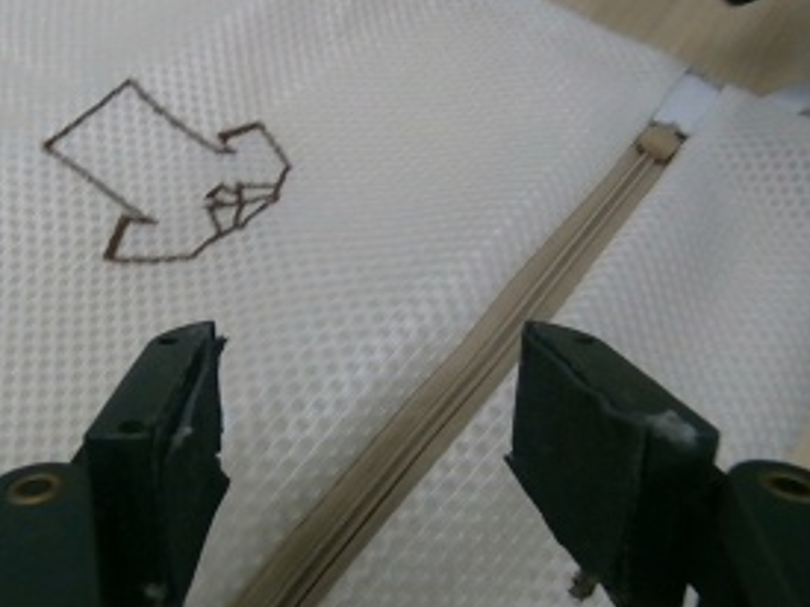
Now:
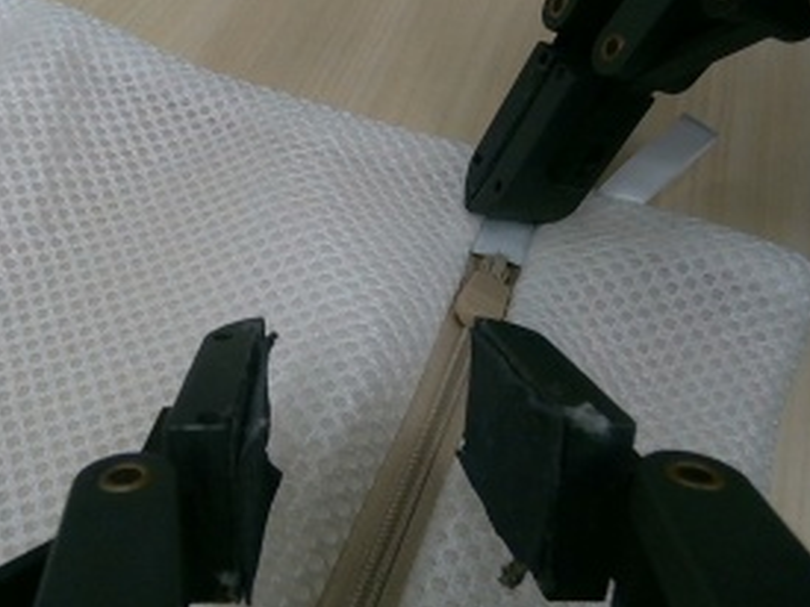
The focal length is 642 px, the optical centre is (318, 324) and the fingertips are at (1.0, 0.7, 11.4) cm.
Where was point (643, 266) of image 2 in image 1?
[787, 147]
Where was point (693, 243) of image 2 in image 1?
out of view
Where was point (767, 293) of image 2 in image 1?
out of view
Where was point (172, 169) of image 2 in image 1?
[425, 27]
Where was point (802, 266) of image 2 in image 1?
out of view
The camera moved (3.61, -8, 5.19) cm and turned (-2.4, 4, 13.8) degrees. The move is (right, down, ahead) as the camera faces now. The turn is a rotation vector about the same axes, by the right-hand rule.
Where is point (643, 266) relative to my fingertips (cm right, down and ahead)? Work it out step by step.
In image 1: (787, 147)
Lens distortion: small
Corrected for the turn = (787, 147) rotated by (2.4, -4, -13.8) degrees = (672, 27)
Parallax in y = 27 − 266 = -239 px
Pixels from centre = 27 − 324 = -297 px
Depth = (focal length × move down − pixels from centre × move ahead) ÷ parallax = (642 × (-8) − (-297) × 5.19) ÷ (-239) = (-5136 − (-1541.43)) ÷ (-239) = -3594.57 ÷ (-239) = 15.0 cm
Right of the camera = (x − centre x) × depth ÷ focal length = (643 − 318) × 15.0 ÷ 642 = 7.6 cm
Down from the camera = (y − centre y) × depth ÷ focal length = (266 − 324) × 15.0 ÷ 642 = -1.4 cm
From the fingertips = (right, down, depth) − fingertips = (7.6, -1.4, 15.0) − (1.0, 0.7, 11.4) = (6.6, -2.1, 3.6) cm
Between the fingers? no
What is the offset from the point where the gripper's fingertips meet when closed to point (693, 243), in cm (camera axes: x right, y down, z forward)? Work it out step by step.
In image 1: out of view, so can't triangulate
Estimated depth ≈ 14.8 cm
Right of the camera = (x − centre x) × depth ÷ focal length = (693 − 318) × 14.8 ÷ 642 = 8.6 cm
Down from the camera = (y − centre y) × depth ÷ focal length = (243 − 324) × 14.8 ÷ 642 = -1.9 cm
From the fingertips = (right, down, depth) − fingertips = (8.6, -1.9, 14.8) − (1.0, 0.7, 11.4) = (7.6, -2.6, 3.4) cm
Between the fingers? no
